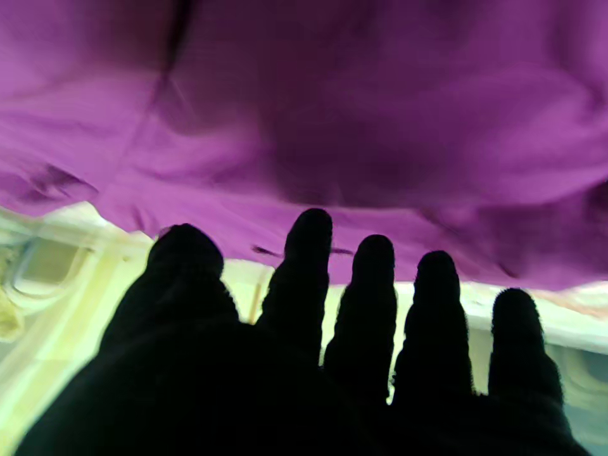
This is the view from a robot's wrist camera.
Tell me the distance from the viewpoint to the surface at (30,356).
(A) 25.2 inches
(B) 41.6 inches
A
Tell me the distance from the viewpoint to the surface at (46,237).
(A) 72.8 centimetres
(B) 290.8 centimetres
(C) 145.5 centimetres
A
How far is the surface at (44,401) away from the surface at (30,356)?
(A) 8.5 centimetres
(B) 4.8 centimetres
A
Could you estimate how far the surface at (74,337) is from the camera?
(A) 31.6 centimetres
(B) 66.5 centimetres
B
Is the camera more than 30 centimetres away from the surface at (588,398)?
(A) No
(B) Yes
B
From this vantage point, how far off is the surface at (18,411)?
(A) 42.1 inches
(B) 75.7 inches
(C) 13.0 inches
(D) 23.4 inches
D
